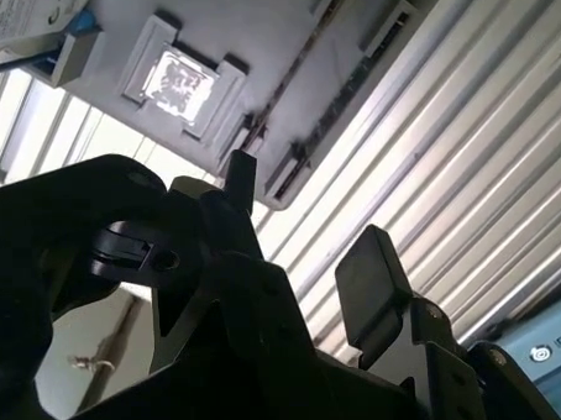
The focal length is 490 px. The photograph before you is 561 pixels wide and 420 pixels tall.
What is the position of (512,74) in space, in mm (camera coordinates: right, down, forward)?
(148, -86, 311)

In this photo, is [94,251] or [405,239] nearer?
[94,251]

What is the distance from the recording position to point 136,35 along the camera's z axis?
0.299 metres

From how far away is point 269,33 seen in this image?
0.975ft

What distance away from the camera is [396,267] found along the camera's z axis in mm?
134

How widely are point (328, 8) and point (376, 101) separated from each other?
71 mm

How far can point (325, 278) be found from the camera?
0.385 m

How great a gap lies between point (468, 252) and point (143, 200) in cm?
32.0

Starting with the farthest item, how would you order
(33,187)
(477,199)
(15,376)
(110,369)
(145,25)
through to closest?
(110,369) > (477,199) > (145,25) > (33,187) > (15,376)

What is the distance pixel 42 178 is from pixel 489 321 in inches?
15.29

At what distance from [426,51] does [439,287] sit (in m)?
0.182

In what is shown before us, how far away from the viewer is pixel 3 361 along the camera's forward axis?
0.061 meters

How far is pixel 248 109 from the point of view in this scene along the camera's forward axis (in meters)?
0.317

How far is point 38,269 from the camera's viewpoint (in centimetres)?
7.6

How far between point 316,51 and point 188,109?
8.7cm

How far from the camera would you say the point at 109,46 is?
30.2cm

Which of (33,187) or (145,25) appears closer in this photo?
(33,187)

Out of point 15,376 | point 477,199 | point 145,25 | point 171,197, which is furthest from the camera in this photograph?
point 477,199

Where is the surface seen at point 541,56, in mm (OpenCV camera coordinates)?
(164, -97, 305)

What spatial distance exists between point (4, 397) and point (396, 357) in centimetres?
7.6

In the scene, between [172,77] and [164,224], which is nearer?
[164,224]

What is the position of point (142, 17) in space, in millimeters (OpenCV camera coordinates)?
(-82, -114, 295)

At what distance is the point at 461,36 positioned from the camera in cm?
30.2
